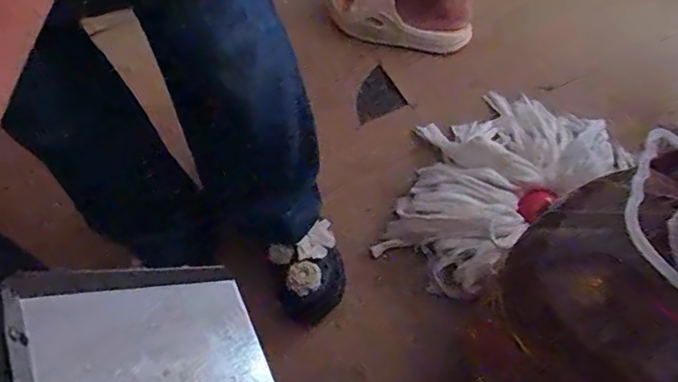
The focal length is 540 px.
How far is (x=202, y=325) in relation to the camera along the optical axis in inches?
19.90

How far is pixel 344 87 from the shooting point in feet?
3.48

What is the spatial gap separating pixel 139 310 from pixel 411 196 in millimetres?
507

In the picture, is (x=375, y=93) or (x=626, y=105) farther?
(x=375, y=93)

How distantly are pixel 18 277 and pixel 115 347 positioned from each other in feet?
0.32

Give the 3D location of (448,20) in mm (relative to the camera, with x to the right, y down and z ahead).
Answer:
(209, -327, 1025)

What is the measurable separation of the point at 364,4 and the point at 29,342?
2.953 feet

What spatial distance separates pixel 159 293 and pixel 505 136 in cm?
68.2

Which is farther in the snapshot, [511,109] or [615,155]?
[511,109]

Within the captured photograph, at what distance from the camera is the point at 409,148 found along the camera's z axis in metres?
0.97

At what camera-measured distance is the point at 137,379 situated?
1.479 feet

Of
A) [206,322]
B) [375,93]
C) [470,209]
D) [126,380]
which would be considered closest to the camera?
[126,380]

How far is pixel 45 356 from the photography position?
1.392ft

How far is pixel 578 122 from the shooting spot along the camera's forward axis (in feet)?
3.08

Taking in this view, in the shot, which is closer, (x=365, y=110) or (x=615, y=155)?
(x=615, y=155)

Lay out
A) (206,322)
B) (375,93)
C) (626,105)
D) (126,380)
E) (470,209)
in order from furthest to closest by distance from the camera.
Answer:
(375,93) → (626,105) → (470,209) → (206,322) → (126,380)

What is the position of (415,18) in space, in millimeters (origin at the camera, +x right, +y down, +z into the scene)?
(150, -337, 1049)

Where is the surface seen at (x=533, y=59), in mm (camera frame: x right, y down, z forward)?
(388, -262, 1067)

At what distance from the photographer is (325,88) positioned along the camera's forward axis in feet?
3.47

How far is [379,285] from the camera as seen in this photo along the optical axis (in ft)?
2.75

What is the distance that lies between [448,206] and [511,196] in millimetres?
100

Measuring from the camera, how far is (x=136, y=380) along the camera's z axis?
0.45 metres

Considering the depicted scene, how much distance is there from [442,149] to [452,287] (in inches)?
10.24
